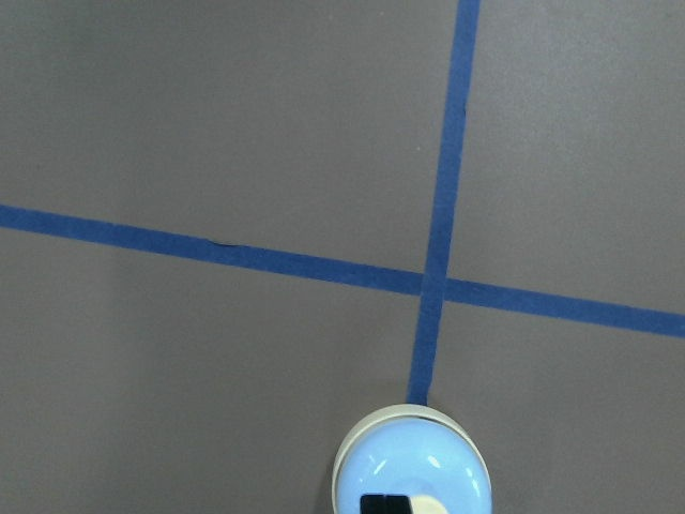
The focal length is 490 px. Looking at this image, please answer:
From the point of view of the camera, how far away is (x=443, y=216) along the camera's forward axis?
0.22 m

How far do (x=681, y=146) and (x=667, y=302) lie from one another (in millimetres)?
69

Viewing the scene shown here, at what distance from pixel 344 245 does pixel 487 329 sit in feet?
0.24

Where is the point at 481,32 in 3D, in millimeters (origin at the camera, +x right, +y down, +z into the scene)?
(62, -100, 222)

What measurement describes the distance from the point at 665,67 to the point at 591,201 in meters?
0.07

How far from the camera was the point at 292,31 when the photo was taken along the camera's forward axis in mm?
225

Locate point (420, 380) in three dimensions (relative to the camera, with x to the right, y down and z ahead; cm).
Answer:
(3.3, 5.4, 21.3)

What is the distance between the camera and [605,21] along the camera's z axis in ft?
0.73

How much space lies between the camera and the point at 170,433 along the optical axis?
0.21 metres

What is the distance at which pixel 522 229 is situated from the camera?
0.22 metres

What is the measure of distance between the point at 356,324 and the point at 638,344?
12.1 cm

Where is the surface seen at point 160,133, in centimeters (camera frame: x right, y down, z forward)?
(-8.3, -5.5, 22.4)

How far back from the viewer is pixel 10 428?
0.22 metres

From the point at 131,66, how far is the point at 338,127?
0.328ft

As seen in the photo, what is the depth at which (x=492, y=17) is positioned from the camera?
22.3cm

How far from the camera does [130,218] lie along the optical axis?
22.2 centimetres

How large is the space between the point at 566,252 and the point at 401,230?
72 mm

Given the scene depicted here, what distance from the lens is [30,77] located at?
0.752 ft
